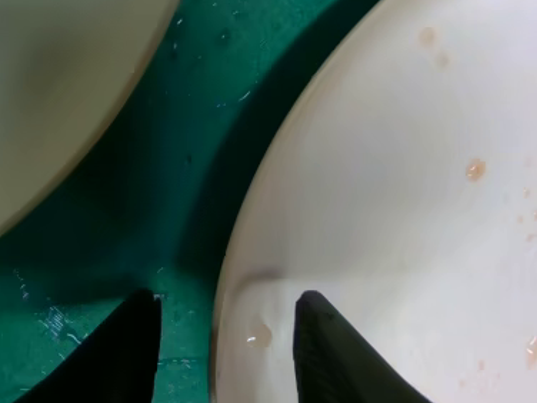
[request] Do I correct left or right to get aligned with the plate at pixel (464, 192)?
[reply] Right
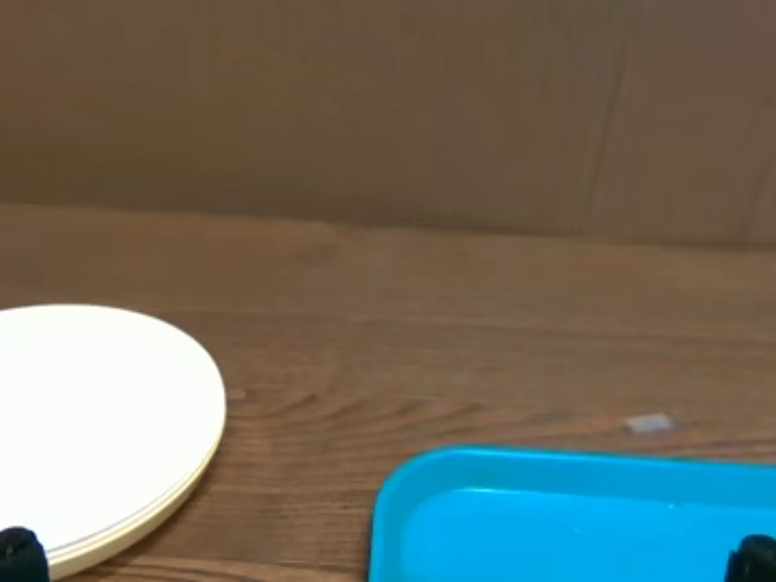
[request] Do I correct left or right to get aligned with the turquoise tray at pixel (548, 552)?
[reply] Right
